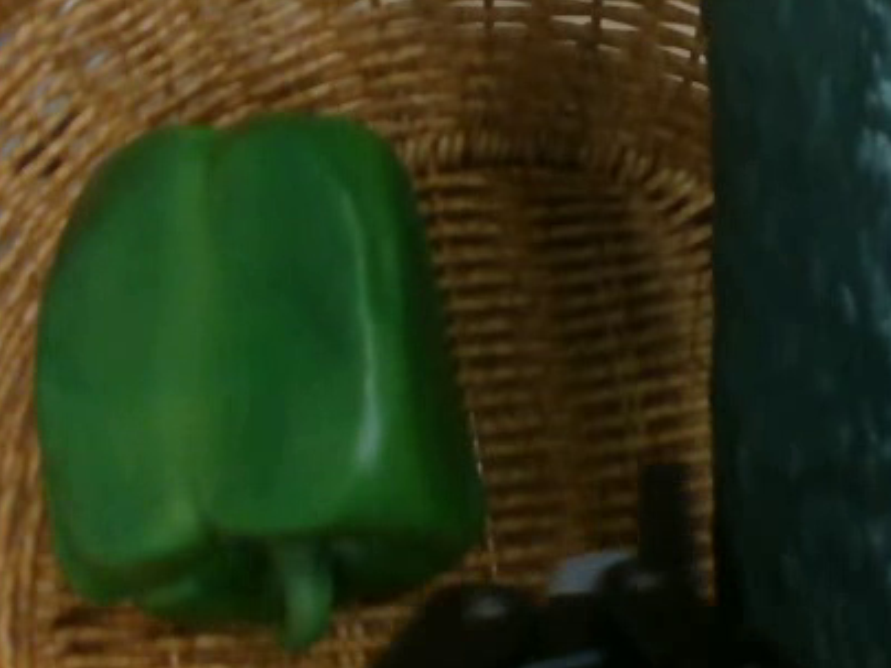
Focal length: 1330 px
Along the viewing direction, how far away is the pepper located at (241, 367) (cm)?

21.1

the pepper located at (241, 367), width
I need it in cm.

6.7

